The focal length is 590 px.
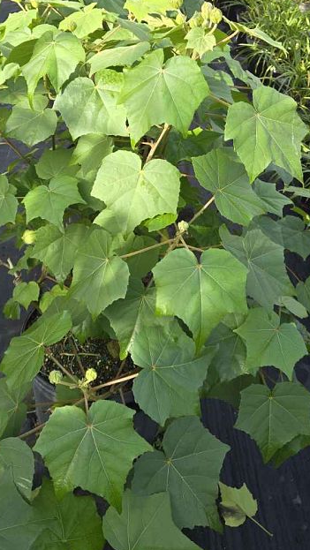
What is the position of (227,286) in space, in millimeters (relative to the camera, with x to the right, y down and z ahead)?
(113, 17, 932)

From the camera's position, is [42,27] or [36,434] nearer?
[42,27]

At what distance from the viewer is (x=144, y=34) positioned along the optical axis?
1.02m

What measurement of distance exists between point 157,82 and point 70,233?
419mm

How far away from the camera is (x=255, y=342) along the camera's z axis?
41.4 inches

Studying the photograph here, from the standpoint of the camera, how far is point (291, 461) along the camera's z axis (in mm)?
1659

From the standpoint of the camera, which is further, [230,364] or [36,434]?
[36,434]

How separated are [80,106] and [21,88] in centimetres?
30

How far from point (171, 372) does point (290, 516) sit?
2.39 feet

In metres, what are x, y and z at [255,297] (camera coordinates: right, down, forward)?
(0.18, 0.04, 1.07)

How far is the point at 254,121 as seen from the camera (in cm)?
97

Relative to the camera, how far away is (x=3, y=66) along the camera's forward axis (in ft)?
3.86

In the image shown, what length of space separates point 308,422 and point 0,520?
577mm

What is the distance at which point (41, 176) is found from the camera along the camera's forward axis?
119cm

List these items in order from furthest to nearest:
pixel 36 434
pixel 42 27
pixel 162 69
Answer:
pixel 36 434, pixel 42 27, pixel 162 69

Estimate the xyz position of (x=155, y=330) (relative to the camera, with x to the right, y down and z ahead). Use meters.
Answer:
(0.00, 0.10, 1.08)

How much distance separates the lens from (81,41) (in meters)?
1.10

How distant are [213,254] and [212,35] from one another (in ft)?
1.14

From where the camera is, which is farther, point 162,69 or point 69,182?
point 69,182

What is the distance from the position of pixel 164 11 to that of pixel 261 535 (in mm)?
1238

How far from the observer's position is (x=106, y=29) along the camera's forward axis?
4.24ft

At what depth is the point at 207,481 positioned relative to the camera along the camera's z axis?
108cm

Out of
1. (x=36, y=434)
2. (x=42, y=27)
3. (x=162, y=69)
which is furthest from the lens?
(x=36, y=434)
